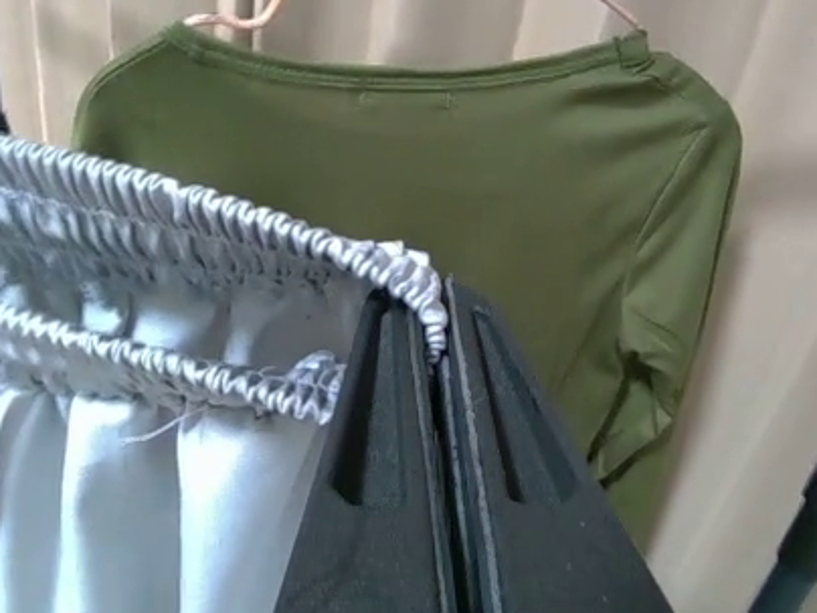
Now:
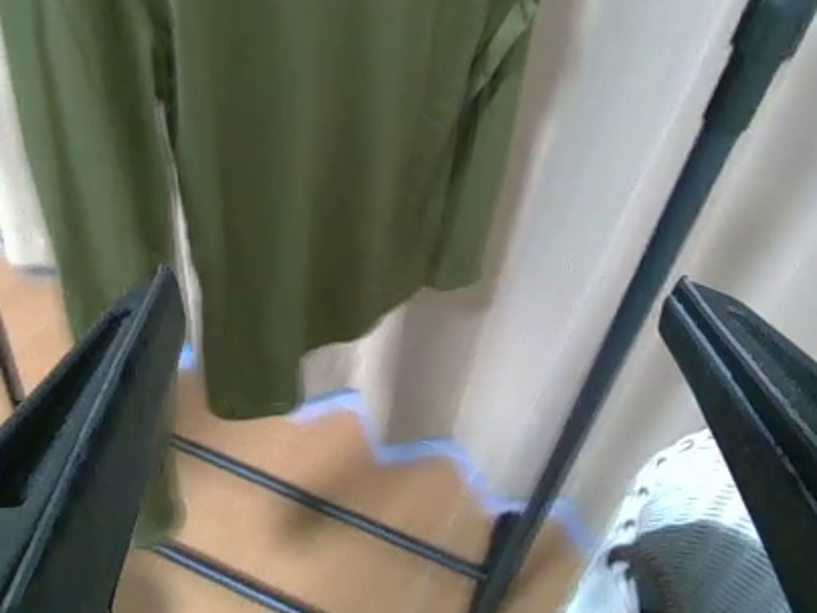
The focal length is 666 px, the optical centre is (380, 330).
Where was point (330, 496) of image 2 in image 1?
out of view
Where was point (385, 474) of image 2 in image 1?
out of view
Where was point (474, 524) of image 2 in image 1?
out of view
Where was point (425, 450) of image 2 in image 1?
out of view
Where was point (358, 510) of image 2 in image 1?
out of view
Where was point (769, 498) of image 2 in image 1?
on the gripper
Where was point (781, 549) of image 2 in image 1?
on the gripper
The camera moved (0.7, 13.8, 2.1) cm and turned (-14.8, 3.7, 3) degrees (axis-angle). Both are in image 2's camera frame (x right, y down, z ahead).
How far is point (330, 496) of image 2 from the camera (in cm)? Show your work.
Match in image 1: out of view, so can't triangulate
Depth ≈ 98.1 cm
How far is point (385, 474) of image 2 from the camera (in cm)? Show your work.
Match in image 1: out of view, so can't triangulate
Depth ≈ 101.7 cm
